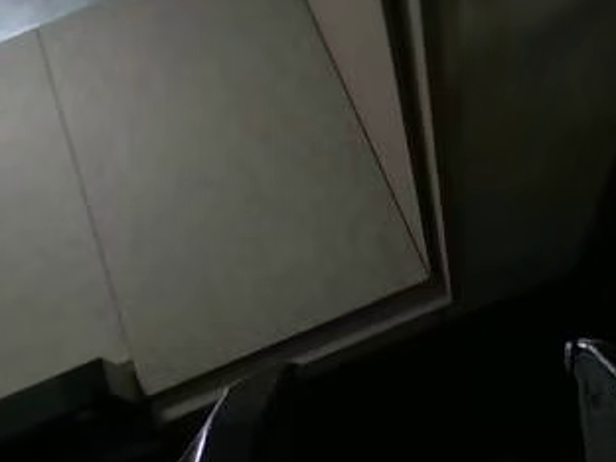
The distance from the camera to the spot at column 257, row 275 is 1.023 m.
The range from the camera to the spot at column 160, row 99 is 1.120 m.
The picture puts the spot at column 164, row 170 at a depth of 1.083 m.
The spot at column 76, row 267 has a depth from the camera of 1.069 m.
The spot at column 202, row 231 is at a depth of 1.049 m.
